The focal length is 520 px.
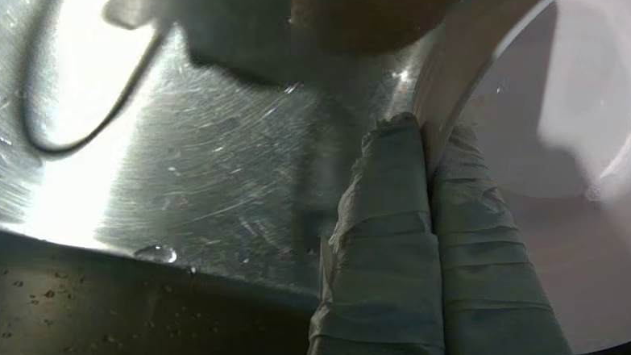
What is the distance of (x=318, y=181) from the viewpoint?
10.11 inches

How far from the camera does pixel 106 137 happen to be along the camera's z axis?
228 mm

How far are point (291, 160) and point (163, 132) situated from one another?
58mm

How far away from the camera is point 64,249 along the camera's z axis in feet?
0.80

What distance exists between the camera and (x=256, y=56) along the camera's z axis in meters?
0.23

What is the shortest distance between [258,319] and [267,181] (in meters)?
0.07

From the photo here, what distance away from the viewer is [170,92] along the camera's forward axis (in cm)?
22.5

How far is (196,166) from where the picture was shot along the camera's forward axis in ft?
0.79

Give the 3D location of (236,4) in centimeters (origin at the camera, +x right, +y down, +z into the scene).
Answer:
(-3.2, -7.0, 21.4)

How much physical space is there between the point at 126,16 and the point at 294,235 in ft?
0.41

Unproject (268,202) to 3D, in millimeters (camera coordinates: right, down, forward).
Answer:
(-22, 12, 256)

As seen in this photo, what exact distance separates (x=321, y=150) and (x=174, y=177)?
68mm

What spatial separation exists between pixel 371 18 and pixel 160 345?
0.17m

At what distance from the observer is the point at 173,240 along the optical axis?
0.837 feet

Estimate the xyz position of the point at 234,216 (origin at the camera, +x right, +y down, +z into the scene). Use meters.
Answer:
(-0.038, 0.019, 0.256)

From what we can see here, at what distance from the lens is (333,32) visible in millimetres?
227

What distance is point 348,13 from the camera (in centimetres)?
22.4

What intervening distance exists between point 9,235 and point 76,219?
2.7 centimetres
